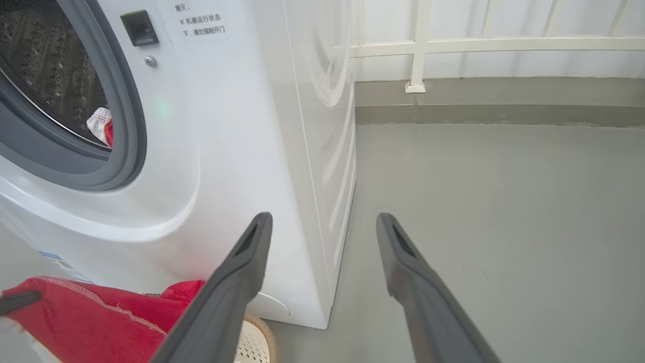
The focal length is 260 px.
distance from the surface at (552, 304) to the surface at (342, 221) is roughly 38.0 centimeters
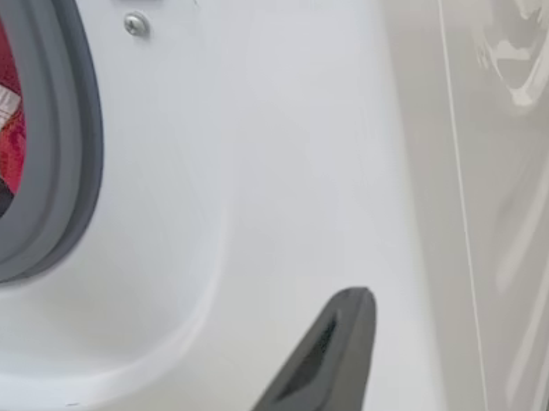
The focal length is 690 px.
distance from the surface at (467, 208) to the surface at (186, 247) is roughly 12.4 centimeters
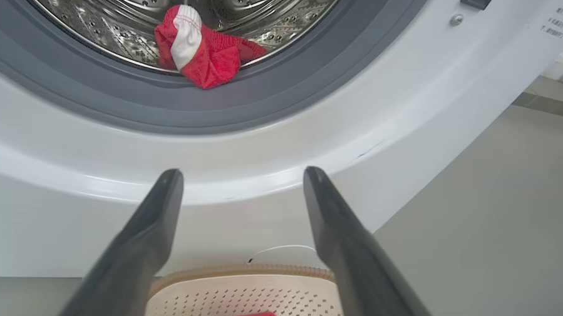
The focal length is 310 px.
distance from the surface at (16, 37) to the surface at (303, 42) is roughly 21.7 centimeters
